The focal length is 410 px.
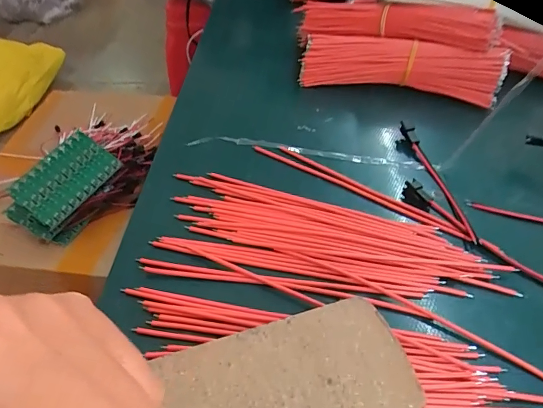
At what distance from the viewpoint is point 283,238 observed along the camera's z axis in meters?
0.22

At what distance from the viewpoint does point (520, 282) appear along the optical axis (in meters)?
0.20

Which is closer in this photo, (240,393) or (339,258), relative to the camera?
(240,393)

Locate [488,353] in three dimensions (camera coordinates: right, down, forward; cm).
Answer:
(9.4, 6.5, 18.0)

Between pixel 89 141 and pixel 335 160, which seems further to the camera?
pixel 89 141

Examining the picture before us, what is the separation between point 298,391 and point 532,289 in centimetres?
13.3

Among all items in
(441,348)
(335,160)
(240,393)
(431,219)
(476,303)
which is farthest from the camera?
(335,160)

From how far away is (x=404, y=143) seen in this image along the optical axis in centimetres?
28.2

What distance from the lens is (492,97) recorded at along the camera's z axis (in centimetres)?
30.6

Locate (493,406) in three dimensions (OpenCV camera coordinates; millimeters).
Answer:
(89, 81, 164)

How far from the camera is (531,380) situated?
0.17 metres

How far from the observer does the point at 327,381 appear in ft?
0.48

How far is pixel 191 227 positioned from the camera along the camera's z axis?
23.1 centimetres

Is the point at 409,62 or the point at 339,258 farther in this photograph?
the point at 409,62

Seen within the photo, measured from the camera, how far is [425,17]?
32.7cm

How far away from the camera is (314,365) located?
0.496 ft

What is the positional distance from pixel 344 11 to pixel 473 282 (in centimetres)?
24.0

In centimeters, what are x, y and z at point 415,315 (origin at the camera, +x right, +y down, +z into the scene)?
(6.8, 5.2, 19.5)

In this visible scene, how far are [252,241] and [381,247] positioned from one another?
68 millimetres

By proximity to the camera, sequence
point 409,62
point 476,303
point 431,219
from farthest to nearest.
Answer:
1. point 409,62
2. point 431,219
3. point 476,303

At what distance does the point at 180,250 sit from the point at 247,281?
0.137 feet

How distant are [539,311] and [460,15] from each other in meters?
0.24

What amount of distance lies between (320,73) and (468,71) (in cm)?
10.9
